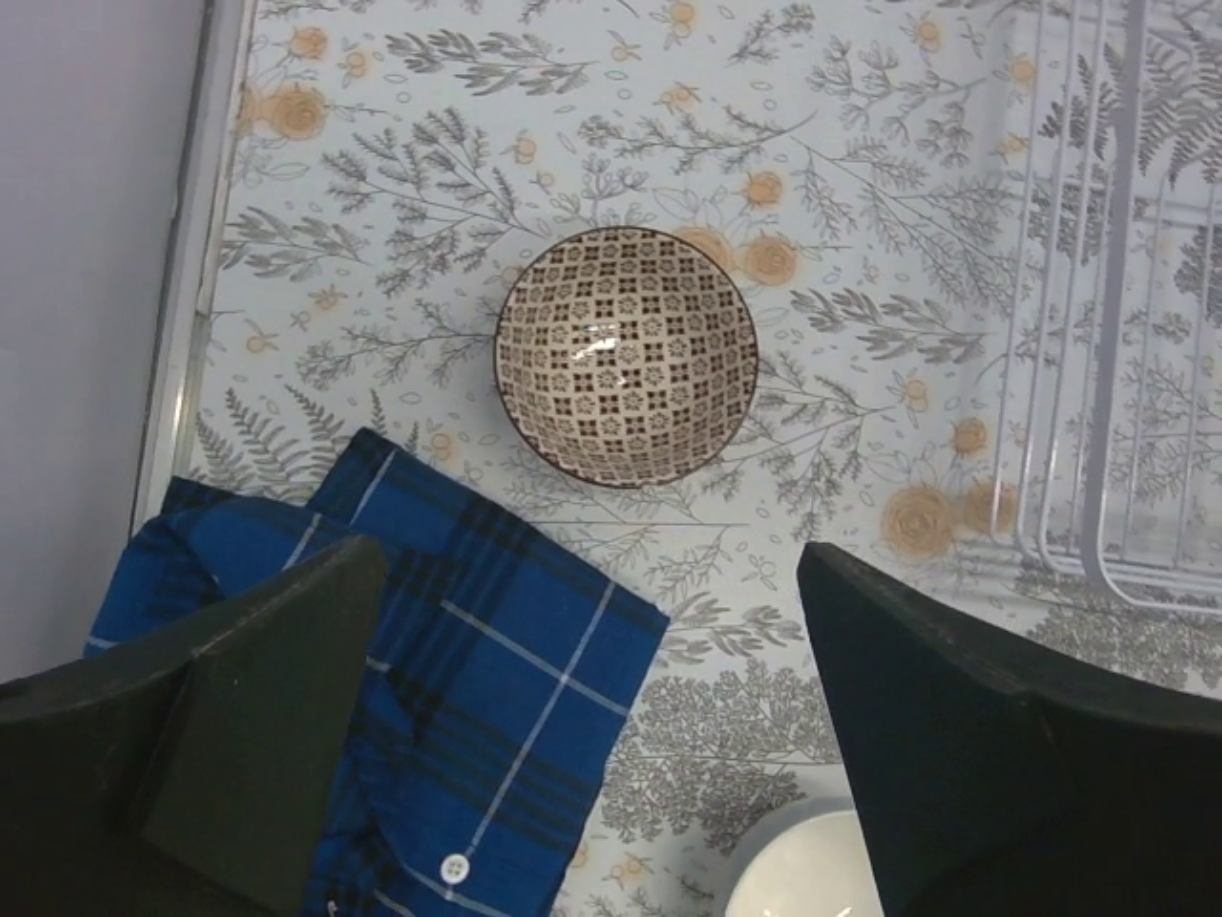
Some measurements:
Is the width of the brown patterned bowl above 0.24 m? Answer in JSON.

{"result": false}

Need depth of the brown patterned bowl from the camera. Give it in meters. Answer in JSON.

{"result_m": 0.381}

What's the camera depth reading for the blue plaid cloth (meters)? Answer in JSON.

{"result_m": 0.345}

